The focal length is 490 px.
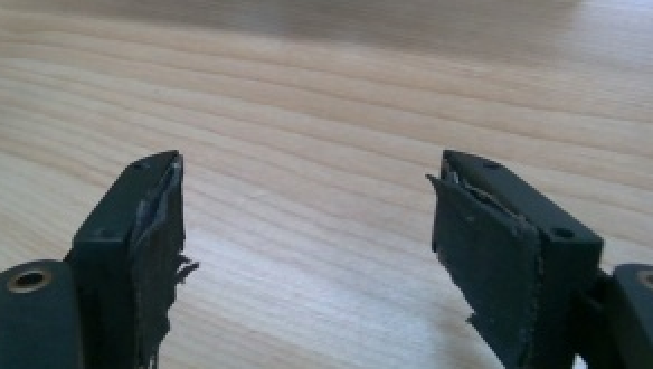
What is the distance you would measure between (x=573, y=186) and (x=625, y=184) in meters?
0.013

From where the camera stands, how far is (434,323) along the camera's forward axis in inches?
5.17

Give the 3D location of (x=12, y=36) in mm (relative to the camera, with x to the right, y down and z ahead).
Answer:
(-178, -83, 251)

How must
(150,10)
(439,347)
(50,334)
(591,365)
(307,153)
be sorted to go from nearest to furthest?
(50,334)
(591,365)
(439,347)
(307,153)
(150,10)

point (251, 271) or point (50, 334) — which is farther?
point (251, 271)

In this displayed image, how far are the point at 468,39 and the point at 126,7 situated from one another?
17.3cm

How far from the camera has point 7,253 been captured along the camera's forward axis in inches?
6.60

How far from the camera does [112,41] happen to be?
0.749 ft

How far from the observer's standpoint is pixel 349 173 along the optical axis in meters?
0.161

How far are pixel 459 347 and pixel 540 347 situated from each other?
5.1 centimetres

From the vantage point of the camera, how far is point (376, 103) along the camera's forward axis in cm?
17.5

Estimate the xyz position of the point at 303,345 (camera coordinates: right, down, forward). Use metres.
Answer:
(-0.007, 0.043, 0.133)

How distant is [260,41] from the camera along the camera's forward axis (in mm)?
206

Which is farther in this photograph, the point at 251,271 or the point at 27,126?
the point at 27,126

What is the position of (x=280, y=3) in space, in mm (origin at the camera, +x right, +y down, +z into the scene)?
(-21, -83, 218)

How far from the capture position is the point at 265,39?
0.676 feet

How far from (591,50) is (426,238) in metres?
0.089

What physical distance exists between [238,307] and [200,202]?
4.1 centimetres

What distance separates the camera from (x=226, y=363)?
0.134 m

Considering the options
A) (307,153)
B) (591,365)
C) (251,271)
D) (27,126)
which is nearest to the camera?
(591,365)

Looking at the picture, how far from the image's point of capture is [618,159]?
0.147m

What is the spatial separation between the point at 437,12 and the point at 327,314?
12.6cm

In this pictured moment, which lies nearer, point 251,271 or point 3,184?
point 251,271
